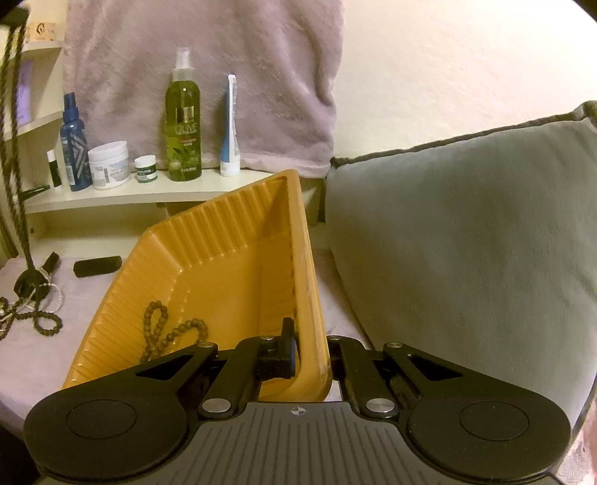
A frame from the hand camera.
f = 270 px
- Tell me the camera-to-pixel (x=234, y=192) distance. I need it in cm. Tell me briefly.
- Maybe 27.3cm.
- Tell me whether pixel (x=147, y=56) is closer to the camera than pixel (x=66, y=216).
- yes
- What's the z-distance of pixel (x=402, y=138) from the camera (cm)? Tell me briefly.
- About 43.0cm from the camera.
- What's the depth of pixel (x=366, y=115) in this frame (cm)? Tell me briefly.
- Somewhere near 40.4cm.
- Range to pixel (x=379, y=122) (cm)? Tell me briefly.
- Somewhere near 41.3cm.
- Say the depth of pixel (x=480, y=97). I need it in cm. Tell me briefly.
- Pixel (x=480, y=97) sits about 38.7cm away.
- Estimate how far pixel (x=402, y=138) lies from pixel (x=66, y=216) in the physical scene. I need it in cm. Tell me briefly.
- The distance is about 62.5cm.
